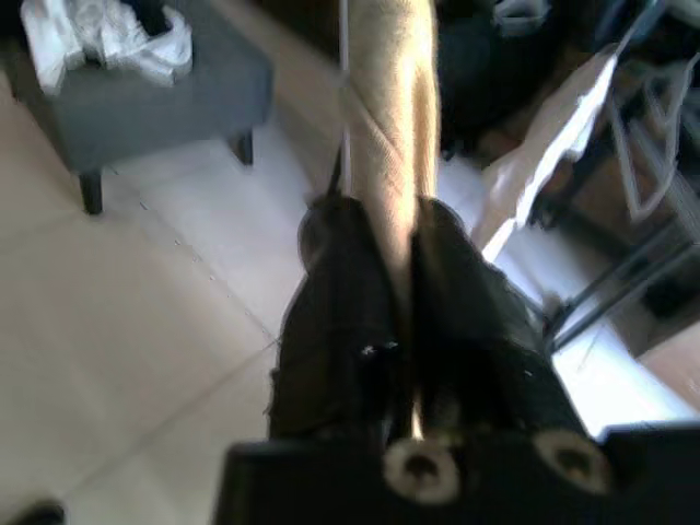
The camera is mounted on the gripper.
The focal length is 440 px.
[request] Depth check: which is nearer the camera, the surface at [105, 47] or the surface at [509, 184]?
[reply] The surface at [509, 184]
[request] What is the distance between the camera and the surface at [391, 293]?
[reply] 68 millimetres
[request] Of the surface at [567, 140] and the surface at [164, 333], which one is farther from the camera?
[reply] The surface at [164, 333]
[request] Guess how far the surface at [326, 418] is from the lens.
[reply] 67 millimetres
[request] What is the depth value of the surface at [195, 404]?
[reply] 857 millimetres
[request] Measure the surface at [391, 293] to the surface at [326, 418], straight line.
[reply] 21 millimetres
